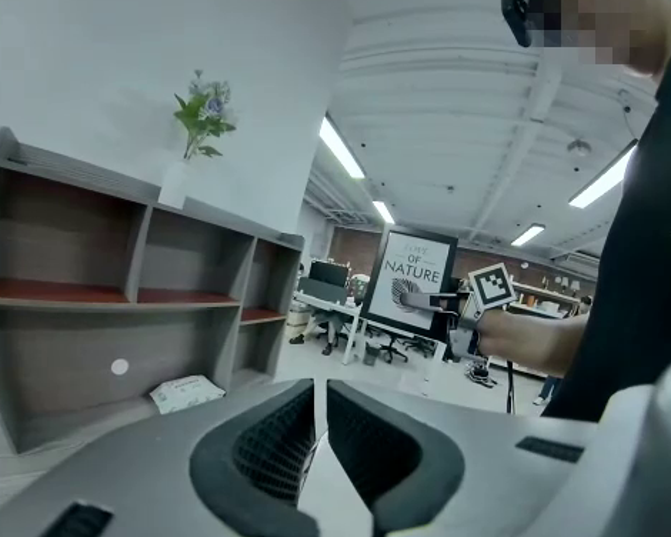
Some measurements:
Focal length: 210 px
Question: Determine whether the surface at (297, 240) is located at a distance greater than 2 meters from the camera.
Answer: No.

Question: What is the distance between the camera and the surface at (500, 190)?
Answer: Roughly 2.443 meters.

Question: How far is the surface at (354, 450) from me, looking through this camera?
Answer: Roughly 0.080 meters.

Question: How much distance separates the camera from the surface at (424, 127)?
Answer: Roughly 2.048 meters.

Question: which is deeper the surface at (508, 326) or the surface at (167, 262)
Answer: The surface at (167, 262).

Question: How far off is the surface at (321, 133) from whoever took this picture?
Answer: Roughly 1.839 meters.

